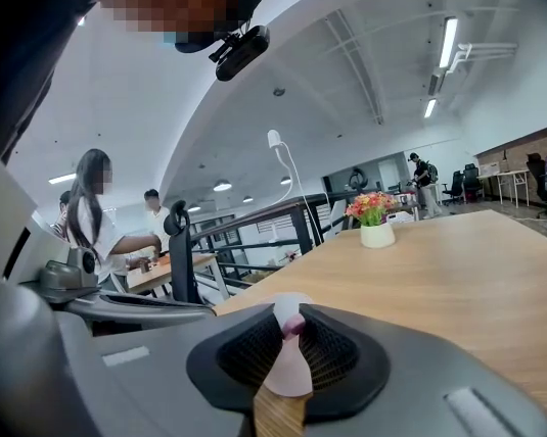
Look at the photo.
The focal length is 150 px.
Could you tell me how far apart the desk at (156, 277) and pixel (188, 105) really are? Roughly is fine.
1.7 metres
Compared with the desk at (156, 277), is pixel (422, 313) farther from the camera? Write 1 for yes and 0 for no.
0
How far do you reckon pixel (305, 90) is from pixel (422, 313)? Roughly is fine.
3.8 metres
